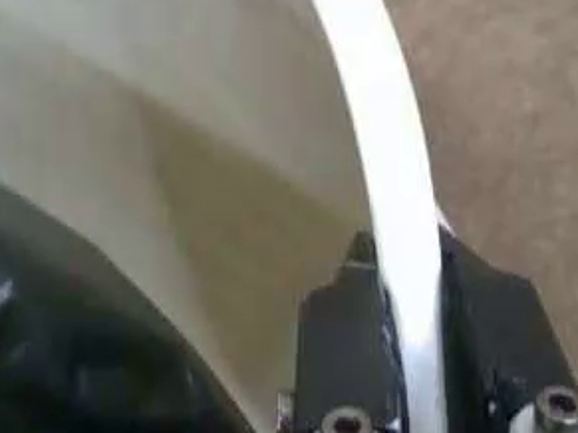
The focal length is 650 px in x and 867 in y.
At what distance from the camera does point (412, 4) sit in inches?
18.30

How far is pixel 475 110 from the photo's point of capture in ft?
1.390

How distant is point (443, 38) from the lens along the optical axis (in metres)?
0.446

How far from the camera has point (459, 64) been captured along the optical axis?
1.430ft
